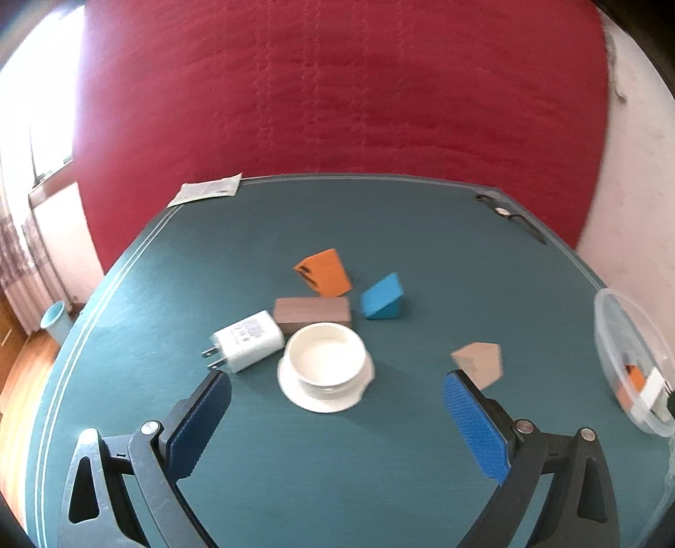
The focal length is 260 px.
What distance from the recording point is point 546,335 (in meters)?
0.20

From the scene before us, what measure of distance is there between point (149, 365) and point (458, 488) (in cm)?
24.1

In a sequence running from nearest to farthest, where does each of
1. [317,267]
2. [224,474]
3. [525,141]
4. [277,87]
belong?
1. [224,474]
2. [317,267]
3. [277,87]
4. [525,141]

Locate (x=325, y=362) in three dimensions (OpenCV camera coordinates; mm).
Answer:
(-9, 43, 163)

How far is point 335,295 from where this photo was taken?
23.4 cm

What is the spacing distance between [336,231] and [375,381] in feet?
0.69

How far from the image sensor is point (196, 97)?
1.241ft

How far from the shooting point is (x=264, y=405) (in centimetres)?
15.5

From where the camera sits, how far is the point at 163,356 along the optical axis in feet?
0.58

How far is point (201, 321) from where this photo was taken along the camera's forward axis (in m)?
0.21

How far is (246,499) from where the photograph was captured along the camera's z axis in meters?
0.11

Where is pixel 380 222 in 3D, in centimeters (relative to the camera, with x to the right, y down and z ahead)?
(5.8, -10.1, 34.7)

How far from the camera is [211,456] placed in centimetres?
12.4

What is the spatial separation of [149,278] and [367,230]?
281 millimetres

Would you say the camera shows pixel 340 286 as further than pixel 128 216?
No

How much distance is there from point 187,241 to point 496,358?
37.9 cm

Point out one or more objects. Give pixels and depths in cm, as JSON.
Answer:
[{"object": "paper", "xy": [209, 190], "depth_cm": 43.9}, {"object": "orange block", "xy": [324, 272], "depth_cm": 23.1}, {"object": "teal table", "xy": [380, 464], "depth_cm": 12.9}, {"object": "tan block", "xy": [481, 363], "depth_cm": 16.4}, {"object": "wristwatch", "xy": [506, 213], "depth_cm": 40.5}, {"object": "blue wedge", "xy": [382, 299], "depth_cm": 21.2}]

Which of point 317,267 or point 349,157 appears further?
point 349,157
